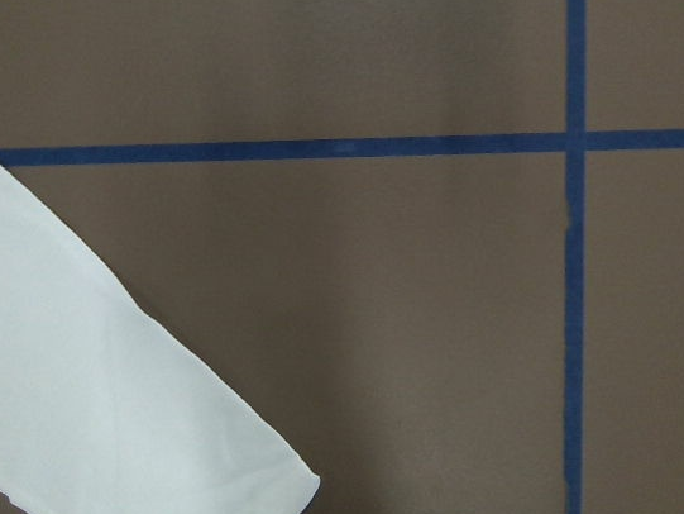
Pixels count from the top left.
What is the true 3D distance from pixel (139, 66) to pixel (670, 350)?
Roughly 31 cm in a straight line.
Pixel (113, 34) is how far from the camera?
That's 30 cm.
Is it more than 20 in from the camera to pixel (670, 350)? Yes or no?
no
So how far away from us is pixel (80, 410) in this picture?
Roughly 32 cm.
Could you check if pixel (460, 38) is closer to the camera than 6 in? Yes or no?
no
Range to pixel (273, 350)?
The depth is 31 cm.
